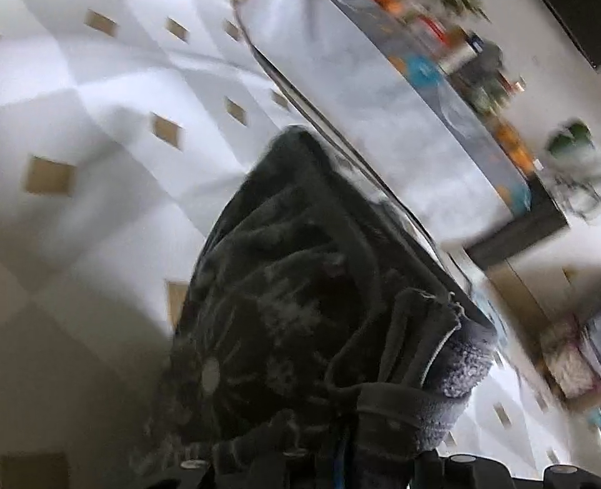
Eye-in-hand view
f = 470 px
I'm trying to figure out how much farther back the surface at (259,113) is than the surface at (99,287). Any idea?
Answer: Compared with the surface at (99,287), the surface at (259,113) is farther from the lens by 43.1 cm.
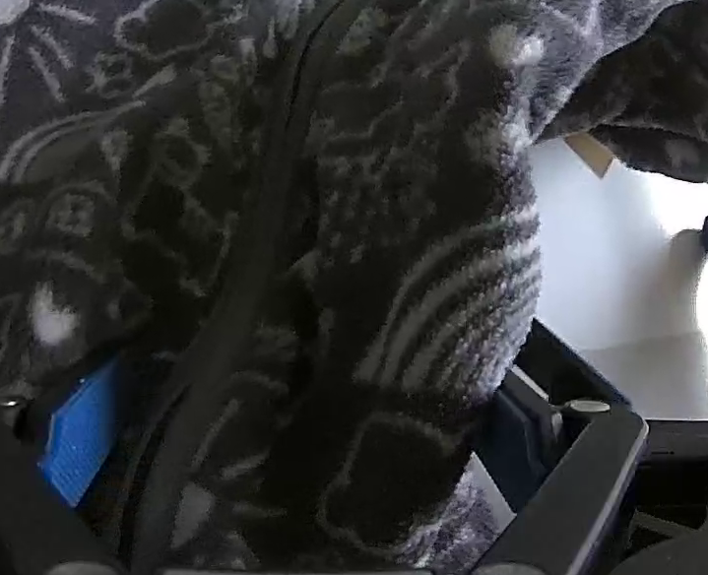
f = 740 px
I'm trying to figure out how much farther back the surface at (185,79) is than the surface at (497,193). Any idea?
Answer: Compared with the surface at (497,193), the surface at (185,79) is farther from the lens by 3.8 cm.
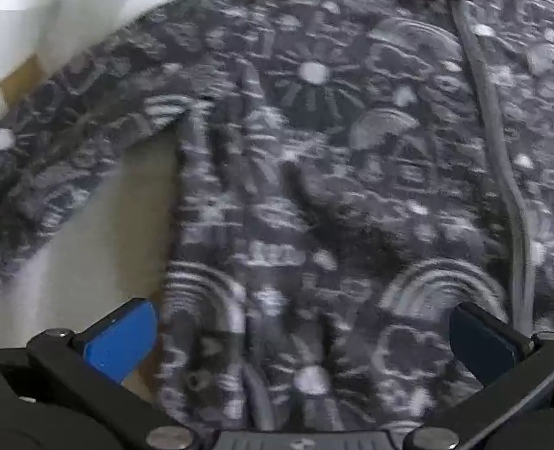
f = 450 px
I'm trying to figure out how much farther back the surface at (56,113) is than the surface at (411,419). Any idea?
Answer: Compared with the surface at (411,419), the surface at (56,113) is farther from the lens by 8.3 cm.
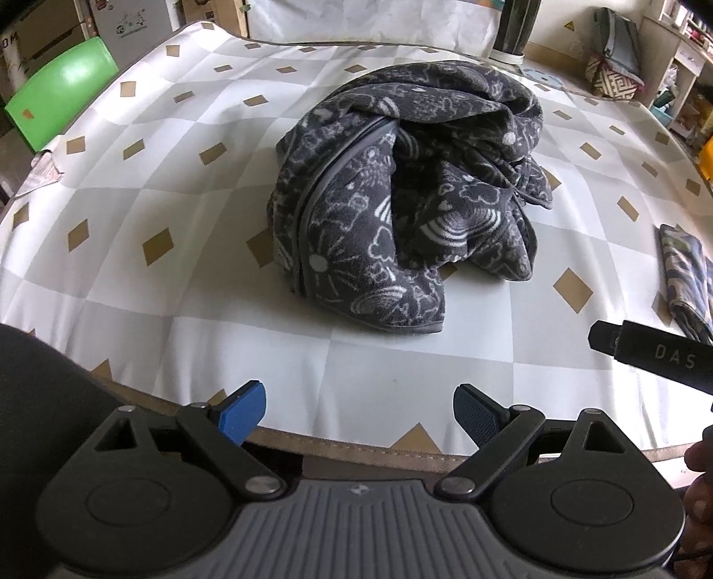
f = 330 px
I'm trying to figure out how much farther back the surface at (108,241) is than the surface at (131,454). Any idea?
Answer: Compared with the surface at (131,454), the surface at (108,241) is farther from the lens by 30.6 cm.
